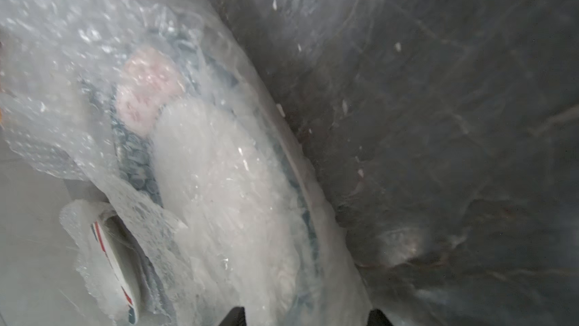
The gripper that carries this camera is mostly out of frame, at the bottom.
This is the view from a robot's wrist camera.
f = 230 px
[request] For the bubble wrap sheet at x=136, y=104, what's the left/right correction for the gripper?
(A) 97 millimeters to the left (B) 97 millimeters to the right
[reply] A
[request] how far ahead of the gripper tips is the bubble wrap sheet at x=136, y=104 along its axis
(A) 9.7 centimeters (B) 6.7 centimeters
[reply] B
